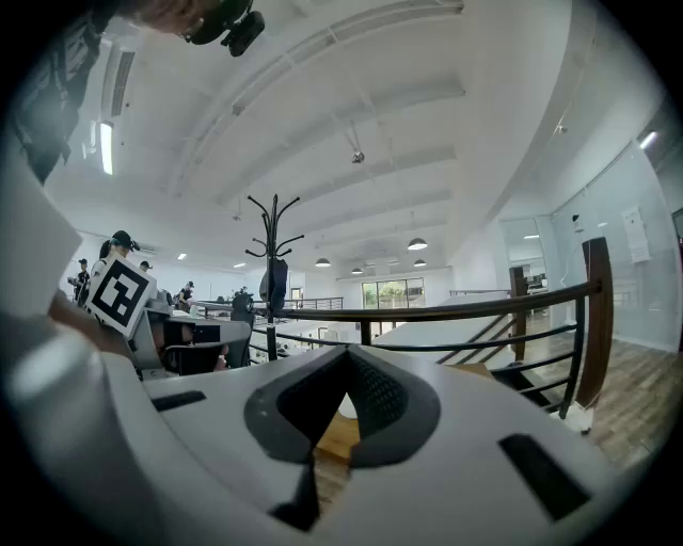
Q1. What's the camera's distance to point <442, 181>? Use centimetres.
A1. 323.9 centimetres

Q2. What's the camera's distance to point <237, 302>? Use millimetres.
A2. 1336 millimetres

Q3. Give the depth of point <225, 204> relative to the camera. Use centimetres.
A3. 348.2 centimetres

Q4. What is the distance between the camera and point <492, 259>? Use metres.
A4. 2.437 metres

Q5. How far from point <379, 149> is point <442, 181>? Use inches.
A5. 70.2 inches

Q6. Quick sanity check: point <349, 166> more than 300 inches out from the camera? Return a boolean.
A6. false

